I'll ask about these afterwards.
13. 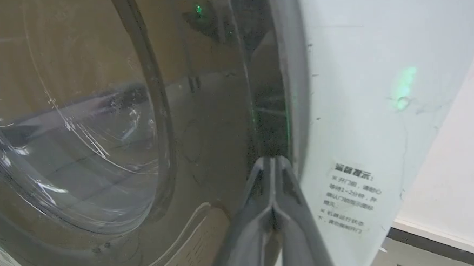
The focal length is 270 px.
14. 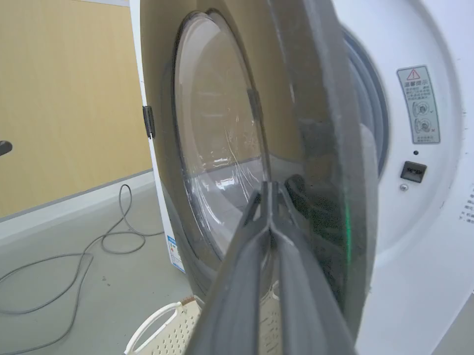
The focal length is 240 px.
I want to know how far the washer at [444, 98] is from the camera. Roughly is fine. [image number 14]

22 cm

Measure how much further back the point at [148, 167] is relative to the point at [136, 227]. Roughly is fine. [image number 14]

27 cm

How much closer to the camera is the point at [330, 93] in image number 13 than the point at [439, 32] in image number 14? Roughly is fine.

7 cm

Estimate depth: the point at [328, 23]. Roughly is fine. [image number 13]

12 cm

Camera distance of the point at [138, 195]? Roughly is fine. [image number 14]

118 cm

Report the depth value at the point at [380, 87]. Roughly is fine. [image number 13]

12 cm

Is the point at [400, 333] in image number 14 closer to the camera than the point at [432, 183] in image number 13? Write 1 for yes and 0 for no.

1

